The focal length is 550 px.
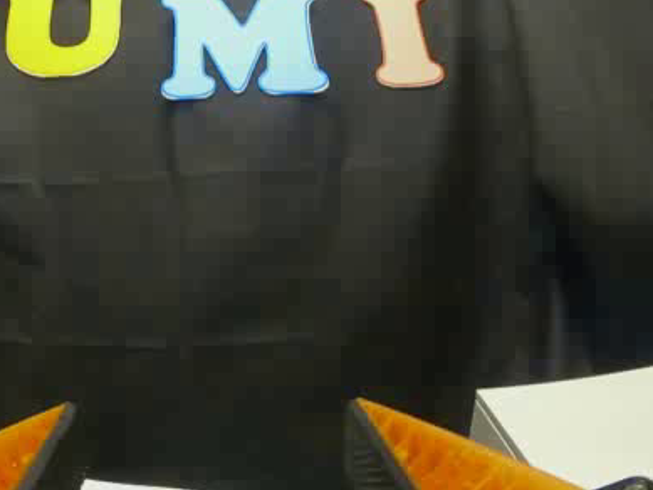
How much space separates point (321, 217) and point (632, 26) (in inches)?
32.34

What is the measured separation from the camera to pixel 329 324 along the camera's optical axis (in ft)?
3.66

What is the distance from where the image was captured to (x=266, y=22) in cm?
111.9

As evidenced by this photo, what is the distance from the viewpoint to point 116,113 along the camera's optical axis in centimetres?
103.9

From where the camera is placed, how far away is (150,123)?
3.449ft

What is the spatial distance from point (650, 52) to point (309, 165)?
775 mm

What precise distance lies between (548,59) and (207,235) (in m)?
0.88

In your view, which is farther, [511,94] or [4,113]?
[511,94]

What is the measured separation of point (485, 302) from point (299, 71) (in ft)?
2.31

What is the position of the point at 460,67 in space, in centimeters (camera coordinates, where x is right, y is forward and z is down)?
(32.8, 120.4, -45.9)

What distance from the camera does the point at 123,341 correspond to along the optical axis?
39.75 inches

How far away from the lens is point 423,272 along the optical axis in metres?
1.17

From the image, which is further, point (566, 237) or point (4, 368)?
point (566, 237)

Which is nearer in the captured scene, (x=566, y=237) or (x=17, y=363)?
(x=17, y=363)

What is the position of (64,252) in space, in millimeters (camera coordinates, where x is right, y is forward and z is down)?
(-507, 991, 27)

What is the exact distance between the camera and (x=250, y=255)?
107.8cm

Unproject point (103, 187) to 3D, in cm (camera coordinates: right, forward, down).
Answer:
(-44.0, 102.0, -12.6)

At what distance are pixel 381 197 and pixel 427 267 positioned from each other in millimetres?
199

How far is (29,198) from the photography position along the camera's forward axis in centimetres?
98.1

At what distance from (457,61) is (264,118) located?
1.613ft

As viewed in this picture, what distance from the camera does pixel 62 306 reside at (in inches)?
38.70
